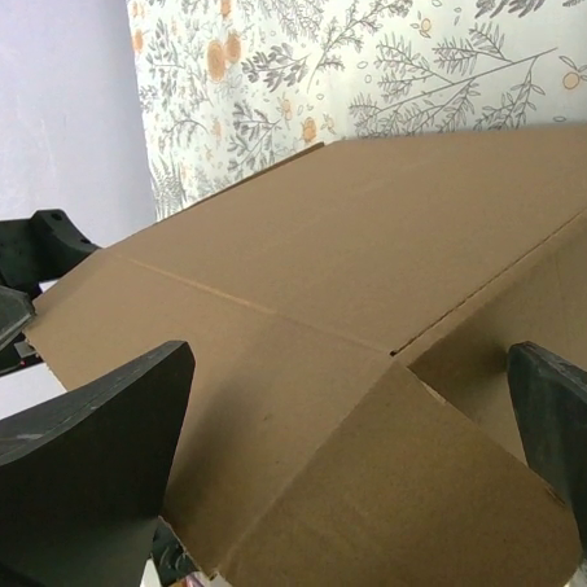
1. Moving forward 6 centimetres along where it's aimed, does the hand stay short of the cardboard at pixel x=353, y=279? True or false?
False
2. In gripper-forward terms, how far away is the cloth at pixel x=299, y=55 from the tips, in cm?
34.8 centimetres
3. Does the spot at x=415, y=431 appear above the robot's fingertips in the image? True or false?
False
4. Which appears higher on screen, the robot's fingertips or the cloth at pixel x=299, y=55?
The cloth at pixel x=299, y=55
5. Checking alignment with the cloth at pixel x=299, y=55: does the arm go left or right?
Left
